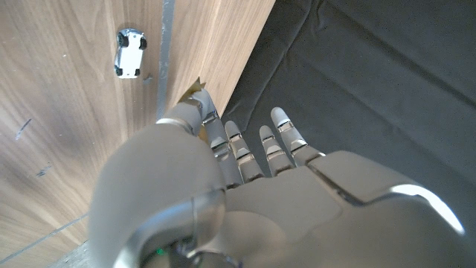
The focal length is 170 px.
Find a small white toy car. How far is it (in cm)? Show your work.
Location: (131, 37)
Edges: (128, 77), (132, 28)
Size in the image = sqrt((132 - 128)**2 + (77 - 28)**2) = 49 px
Physical size ~ 6.8 cm
Depth = focal length * physical size / size in the image = 170 * 6.8 / 49 = 23.6 cm
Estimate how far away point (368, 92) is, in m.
0.32
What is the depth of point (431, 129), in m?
0.28
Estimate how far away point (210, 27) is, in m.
0.32
